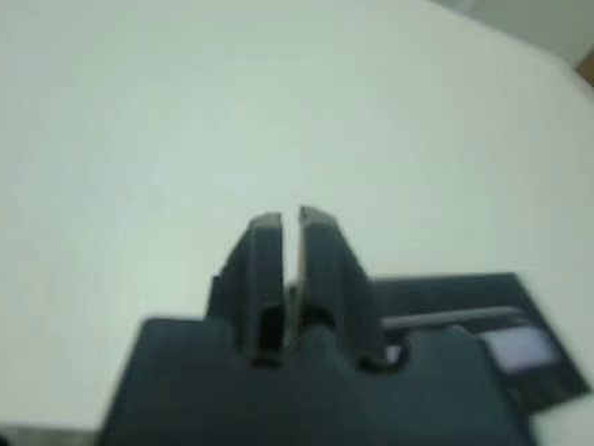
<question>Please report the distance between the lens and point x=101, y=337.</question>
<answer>Approximately 97 mm.</answer>
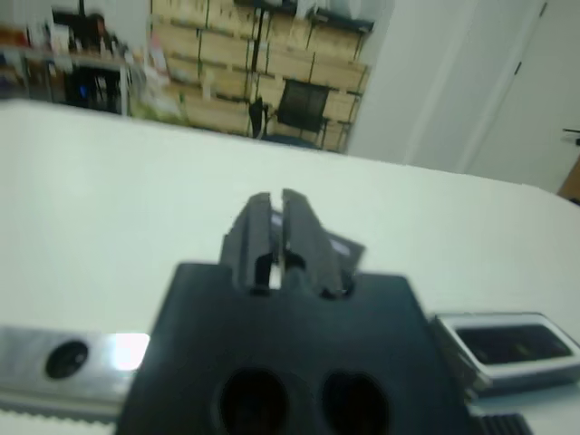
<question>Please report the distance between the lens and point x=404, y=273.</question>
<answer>Approximately 257 mm.</answer>
